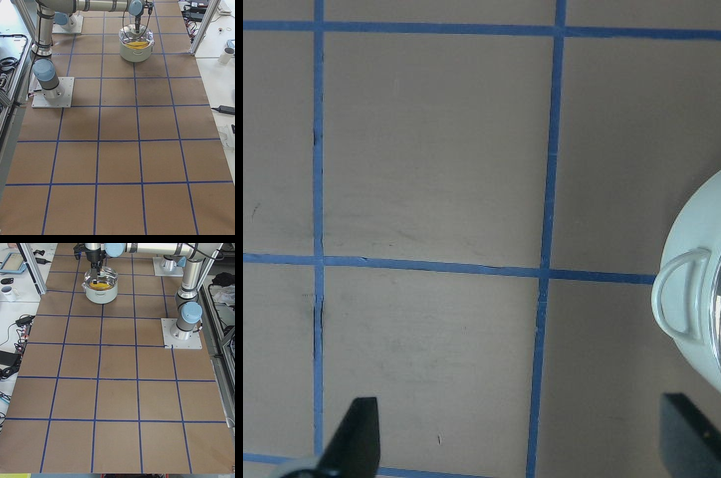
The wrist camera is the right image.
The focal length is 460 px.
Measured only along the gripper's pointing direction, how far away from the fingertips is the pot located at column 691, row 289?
0.192 m along the approach axis.
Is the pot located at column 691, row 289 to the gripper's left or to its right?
Easy: right.
